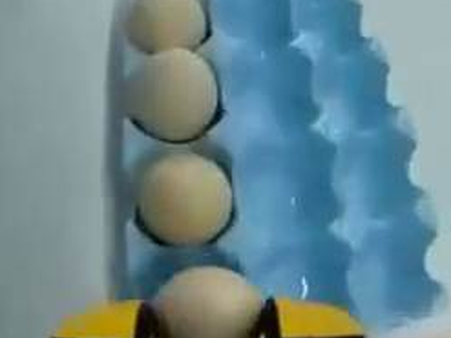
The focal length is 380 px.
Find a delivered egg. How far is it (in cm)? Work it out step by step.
Pixel: (168, 19)
Edges: (126, 19), (205, 19)
Apparent size = 205 - 126 = 79 px
Physical size ≈ 4.0 cm
Distance = focal length · physical size / apparent size = 380 · 4.0 / 79 = 19.2 cm
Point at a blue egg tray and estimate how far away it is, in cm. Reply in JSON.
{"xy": [331, 227], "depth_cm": 15.3}
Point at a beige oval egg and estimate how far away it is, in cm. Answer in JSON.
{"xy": [209, 309], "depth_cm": 9.8}
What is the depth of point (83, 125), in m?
0.206
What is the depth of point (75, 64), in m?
0.225
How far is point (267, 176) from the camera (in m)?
0.173
